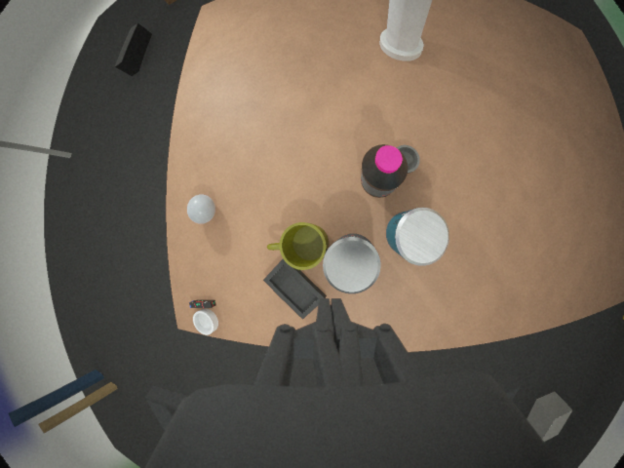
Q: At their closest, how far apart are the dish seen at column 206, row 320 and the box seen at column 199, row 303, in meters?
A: Roughly 0.007 meters.
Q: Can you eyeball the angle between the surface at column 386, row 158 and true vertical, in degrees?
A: Roughly 90 deg.
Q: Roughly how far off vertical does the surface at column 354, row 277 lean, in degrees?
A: Roughly 90 deg.
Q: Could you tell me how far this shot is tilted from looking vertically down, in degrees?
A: Roughly 11 deg.
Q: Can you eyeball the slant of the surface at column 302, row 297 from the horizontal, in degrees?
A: Roughly 0 deg.
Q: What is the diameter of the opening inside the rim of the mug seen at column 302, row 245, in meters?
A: Roughly 0.063 meters.
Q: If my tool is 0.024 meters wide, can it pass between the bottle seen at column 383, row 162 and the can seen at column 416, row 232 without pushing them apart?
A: Yep.
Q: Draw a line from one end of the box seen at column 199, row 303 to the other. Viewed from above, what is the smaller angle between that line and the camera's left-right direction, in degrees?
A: Roughly 9 deg.
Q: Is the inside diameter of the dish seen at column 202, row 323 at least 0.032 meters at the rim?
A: Yep.
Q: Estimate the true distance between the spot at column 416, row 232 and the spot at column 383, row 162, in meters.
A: Roughly 0.096 meters.
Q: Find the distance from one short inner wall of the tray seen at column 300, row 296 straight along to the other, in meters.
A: Roughly 0.084 meters.
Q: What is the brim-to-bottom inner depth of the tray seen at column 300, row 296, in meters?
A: Roughly 0.012 meters.
